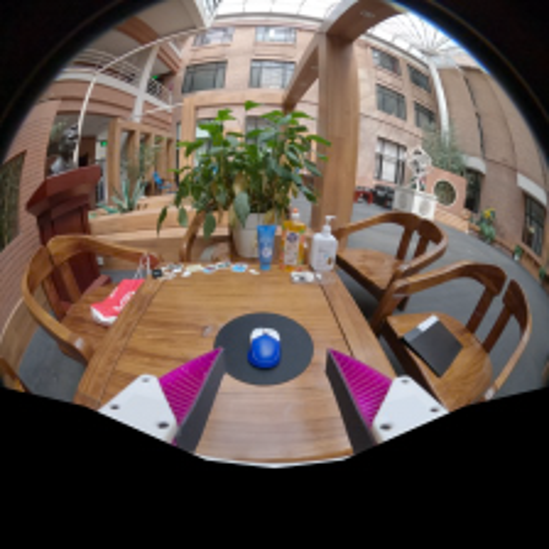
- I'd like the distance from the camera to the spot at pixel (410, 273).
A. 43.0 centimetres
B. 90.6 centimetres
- B. 90.6 centimetres
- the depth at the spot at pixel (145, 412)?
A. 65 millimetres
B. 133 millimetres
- A. 65 millimetres
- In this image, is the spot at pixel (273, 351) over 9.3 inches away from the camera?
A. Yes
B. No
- A. Yes
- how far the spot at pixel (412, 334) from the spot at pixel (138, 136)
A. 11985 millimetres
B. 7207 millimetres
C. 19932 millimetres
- B. 7207 millimetres
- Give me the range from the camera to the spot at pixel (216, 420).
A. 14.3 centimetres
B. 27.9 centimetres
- B. 27.9 centimetres
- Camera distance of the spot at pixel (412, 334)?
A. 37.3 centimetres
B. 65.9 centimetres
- B. 65.9 centimetres
